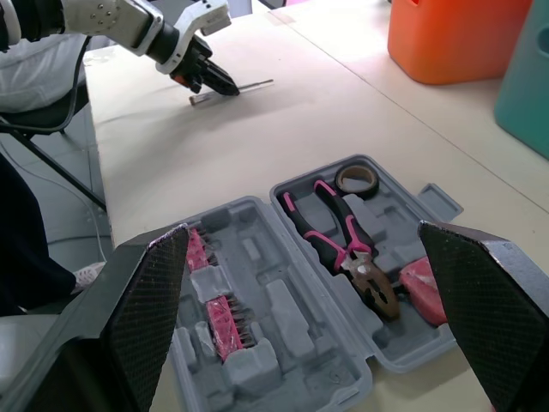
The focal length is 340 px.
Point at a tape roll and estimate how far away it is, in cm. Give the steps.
Position in the image: (355, 179)
Endpoints: (335, 181), (378, 181)
Size in the image = 378 - 335 = 43 px
Real size: about 4.2 cm
Distance = focal length * real size / size in the image = 340 * 4.2 / 43 = 33.2 cm
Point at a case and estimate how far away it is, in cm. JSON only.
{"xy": [315, 332], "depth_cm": 24.7}
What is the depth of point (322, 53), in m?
0.577
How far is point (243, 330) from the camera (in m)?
0.251
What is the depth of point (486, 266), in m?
0.069
